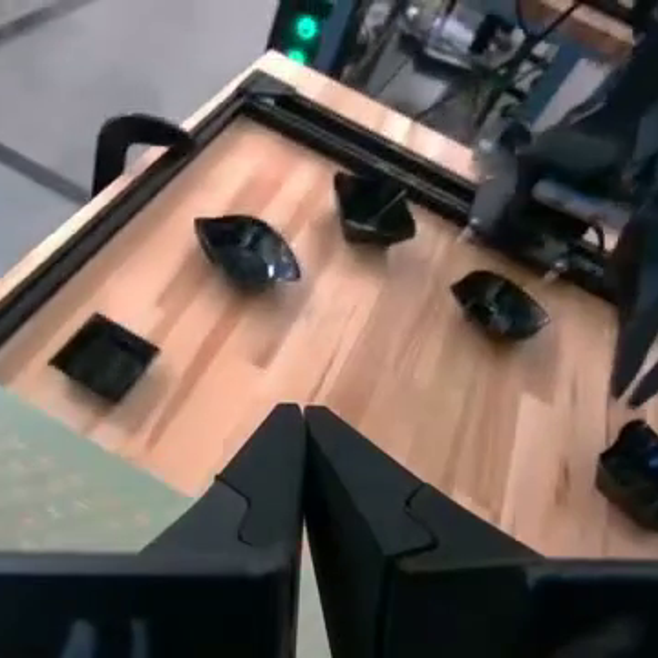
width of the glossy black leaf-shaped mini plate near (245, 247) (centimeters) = 8
